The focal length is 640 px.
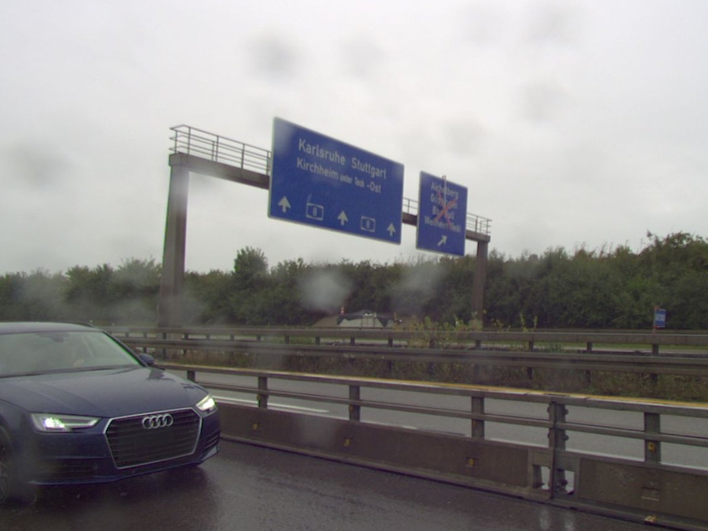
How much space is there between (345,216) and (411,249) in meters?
4.32

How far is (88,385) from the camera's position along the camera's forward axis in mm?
5912

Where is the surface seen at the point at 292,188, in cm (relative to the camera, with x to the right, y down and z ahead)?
(-272, -331, 2884)

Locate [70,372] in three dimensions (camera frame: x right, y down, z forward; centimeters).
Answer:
(-271, 100, 622)

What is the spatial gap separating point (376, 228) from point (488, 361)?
65.2 ft

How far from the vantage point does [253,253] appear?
209ft

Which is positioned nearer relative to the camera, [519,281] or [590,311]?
[590,311]

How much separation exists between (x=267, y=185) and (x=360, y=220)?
5904 mm

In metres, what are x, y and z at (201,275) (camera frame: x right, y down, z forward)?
(-17.12, 1.16, 73.41)

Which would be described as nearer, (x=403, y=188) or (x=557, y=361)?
(x=557, y=361)

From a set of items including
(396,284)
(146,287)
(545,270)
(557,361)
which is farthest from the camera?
(146,287)

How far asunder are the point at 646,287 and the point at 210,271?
2055 inches

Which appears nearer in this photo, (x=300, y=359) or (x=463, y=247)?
(x=300, y=359)

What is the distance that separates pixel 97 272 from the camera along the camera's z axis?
264 feet

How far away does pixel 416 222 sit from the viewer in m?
35.6

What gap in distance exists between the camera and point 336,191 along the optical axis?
3093cm

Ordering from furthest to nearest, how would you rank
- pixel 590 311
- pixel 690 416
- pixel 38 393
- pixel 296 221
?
pixel 590 311 → pixel 296 221 → pixel 690 416 → pixel 38 393

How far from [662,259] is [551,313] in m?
7.08

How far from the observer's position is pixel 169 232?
2521cm

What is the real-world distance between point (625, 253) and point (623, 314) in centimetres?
546

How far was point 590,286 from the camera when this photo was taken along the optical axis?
37.9 metres

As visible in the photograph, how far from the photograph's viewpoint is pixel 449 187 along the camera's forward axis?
38221mm

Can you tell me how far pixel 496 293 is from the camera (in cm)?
4267
